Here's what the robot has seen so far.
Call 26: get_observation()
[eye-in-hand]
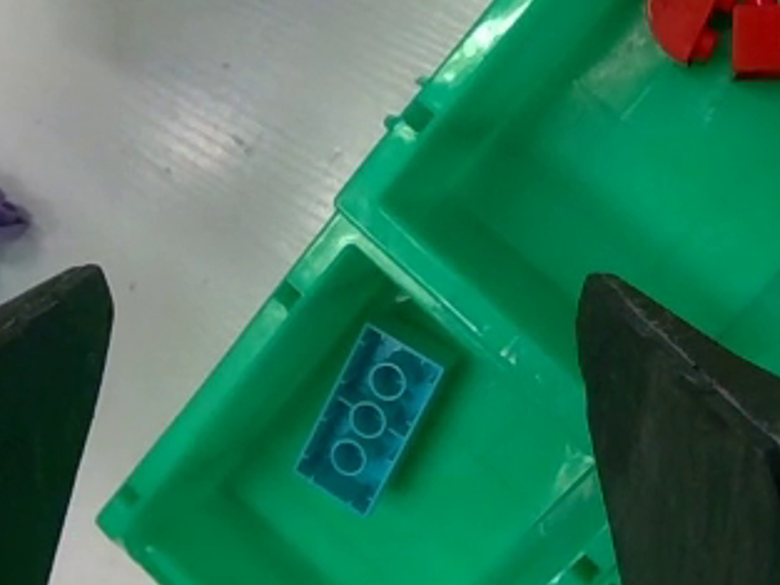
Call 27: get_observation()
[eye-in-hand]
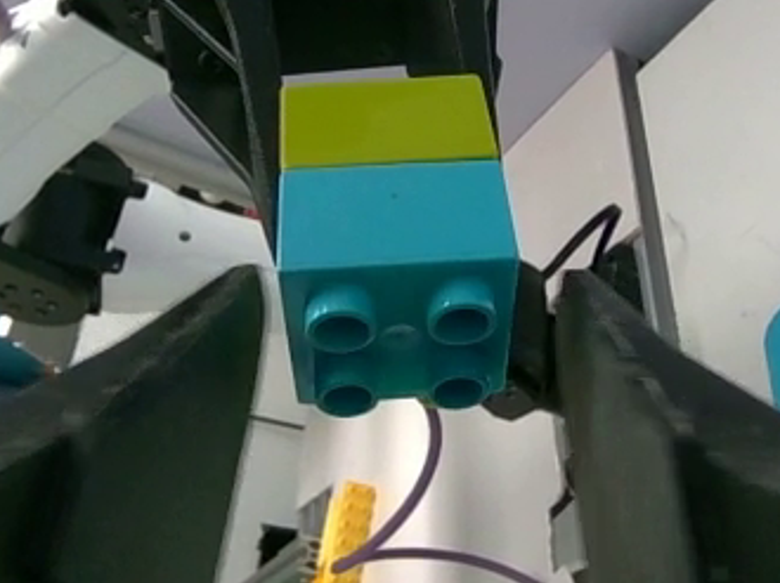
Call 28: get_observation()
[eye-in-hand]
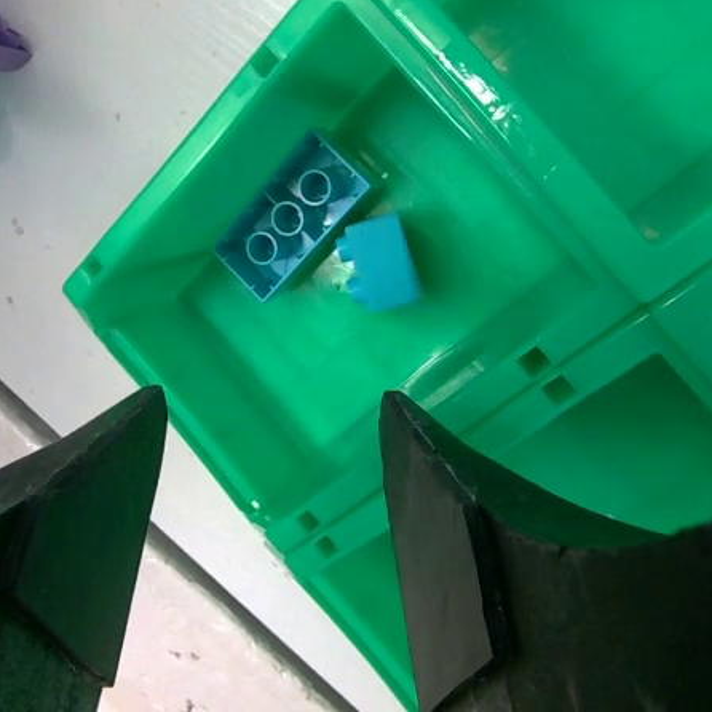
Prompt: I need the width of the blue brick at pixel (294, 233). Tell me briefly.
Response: About 1.2 in, judging by the image.

